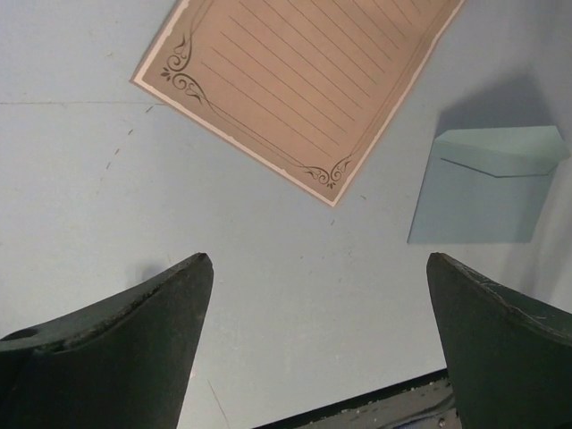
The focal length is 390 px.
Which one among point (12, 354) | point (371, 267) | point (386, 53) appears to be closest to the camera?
point (12, 354)

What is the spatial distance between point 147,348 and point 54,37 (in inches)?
8.46

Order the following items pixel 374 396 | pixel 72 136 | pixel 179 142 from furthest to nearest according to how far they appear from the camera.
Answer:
pixel 374 396 → pixel 179 142 → pixel 72 136

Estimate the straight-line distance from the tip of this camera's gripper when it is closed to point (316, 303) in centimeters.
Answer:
23.7

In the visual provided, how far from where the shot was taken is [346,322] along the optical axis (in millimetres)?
398

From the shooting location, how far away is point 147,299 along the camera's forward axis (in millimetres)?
101

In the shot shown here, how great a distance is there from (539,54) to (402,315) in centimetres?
32.3

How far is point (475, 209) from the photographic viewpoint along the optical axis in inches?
16.69

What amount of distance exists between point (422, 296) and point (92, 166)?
35.6cm

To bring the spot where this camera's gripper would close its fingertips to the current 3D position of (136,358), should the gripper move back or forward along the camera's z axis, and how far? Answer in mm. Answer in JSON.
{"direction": "back", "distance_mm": 54}

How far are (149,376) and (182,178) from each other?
202 millimetres

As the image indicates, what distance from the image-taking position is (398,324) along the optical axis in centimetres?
43.3

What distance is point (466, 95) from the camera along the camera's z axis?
0.366m

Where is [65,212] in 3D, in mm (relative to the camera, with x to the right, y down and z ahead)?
(-144, -1, 266)

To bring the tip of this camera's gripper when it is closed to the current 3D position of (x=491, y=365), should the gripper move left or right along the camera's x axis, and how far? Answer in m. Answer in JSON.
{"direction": "right", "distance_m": 0.038}

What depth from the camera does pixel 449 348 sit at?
12.2 cm

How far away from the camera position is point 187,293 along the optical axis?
5.06 inches

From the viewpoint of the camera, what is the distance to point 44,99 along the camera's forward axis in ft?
0.795

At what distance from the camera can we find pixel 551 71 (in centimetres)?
40.4

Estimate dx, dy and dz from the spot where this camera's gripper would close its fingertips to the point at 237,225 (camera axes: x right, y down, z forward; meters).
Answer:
(-0.051, -0.010, 0.168)

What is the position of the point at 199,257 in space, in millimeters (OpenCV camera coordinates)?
(-31, 16, 144)

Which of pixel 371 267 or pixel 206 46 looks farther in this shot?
pixel 371 267

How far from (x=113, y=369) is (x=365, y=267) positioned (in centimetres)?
32.4

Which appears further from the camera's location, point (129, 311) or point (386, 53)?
point (386, 53)

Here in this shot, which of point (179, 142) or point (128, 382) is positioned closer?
point (128, 382)

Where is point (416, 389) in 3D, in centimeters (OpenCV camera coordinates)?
(17.0, 22.6, 48.2)

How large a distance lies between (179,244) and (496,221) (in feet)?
1.202
